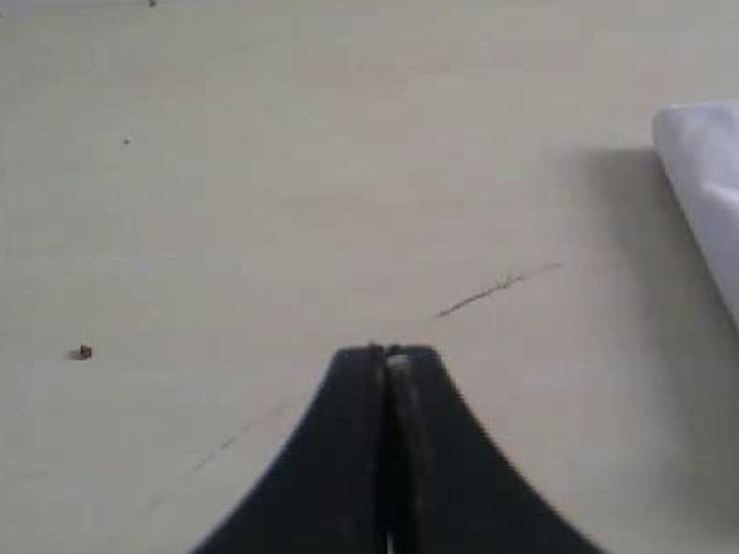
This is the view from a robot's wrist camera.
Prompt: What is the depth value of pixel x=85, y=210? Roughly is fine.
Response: Around 46 centimeters.

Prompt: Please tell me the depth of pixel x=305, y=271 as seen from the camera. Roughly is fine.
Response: The depth is 41 centimeters.

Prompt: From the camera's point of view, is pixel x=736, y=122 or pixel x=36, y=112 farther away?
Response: It's pixel x=36, y=112.

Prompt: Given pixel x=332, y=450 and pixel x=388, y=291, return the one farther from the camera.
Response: Pixel x=388, y=291 is deeper.

